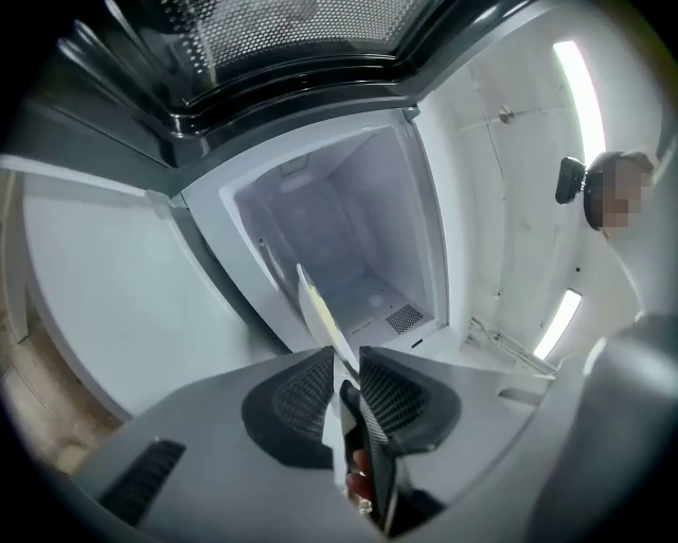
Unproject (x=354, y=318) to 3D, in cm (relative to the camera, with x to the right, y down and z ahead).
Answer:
(2.7, 9.7, 31.6)

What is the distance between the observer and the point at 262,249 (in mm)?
155

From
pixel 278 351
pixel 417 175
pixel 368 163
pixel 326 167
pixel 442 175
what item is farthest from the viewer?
pixel 442 175

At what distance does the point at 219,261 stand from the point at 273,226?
0.24 m

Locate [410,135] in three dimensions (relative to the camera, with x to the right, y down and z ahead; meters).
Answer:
(0.074, -0.145, 0.132)

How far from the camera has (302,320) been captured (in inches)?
6.61

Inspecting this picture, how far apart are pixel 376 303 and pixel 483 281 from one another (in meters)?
2.88

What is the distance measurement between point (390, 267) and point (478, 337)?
12.835 feet

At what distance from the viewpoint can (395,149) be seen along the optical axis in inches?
5.56

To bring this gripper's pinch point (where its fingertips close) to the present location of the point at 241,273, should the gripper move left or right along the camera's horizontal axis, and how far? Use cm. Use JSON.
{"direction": "left", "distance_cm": 9.7}

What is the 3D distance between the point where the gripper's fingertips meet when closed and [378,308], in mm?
218

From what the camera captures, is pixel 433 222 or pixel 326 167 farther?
pixel 326 167

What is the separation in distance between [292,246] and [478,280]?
119.15 inches

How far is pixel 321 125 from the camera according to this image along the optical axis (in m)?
0.10

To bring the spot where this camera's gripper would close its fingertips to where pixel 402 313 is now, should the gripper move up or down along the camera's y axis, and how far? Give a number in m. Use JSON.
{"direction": "down", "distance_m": 0.025}

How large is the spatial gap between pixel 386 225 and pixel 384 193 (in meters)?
0.06

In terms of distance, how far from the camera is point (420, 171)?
149mm

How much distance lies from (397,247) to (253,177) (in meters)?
0.23

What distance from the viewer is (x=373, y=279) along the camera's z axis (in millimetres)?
402

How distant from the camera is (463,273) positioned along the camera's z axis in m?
1.99

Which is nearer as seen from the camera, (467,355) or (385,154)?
(385,154)

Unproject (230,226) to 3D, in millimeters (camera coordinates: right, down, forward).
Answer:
(-92, -37, 115)

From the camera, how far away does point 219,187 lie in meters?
0.10

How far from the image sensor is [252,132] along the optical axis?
0.08 metres

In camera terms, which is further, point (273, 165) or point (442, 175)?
point (442, 175)

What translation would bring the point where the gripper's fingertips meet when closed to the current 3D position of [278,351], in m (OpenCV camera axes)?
(-0.083, 0.043, 0.063)

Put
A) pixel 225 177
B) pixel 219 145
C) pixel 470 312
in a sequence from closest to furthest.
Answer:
1. pixel 219 145
2. pixel 225 177
3. pixel 470 312
